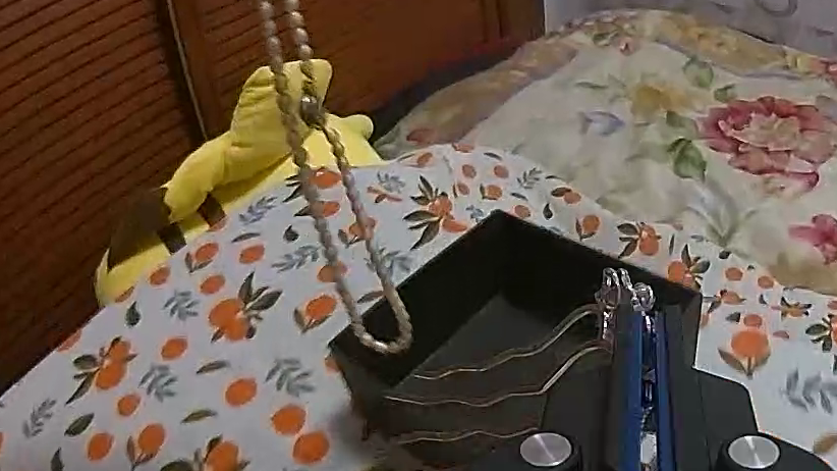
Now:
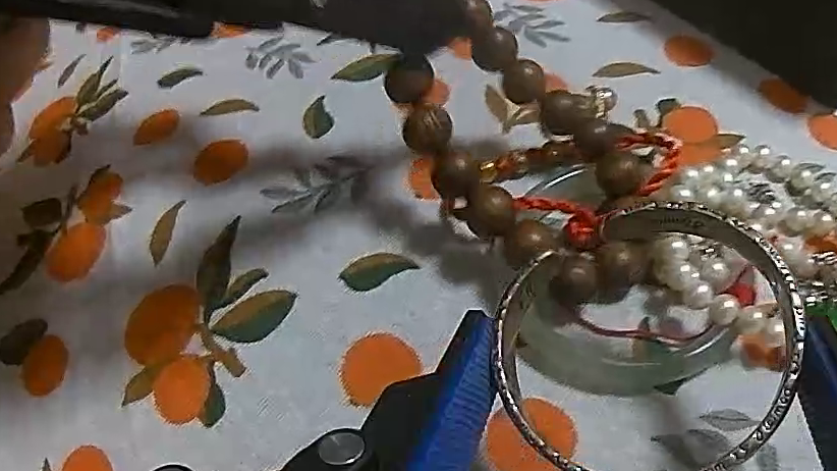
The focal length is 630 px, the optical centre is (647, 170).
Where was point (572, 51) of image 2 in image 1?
out of view
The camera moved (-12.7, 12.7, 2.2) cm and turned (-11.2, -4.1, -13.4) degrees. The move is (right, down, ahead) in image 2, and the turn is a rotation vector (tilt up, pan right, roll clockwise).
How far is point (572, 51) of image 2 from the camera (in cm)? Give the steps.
Match in image 1: out of view, so can't triangulate
Depth ≈ 24.4 cm
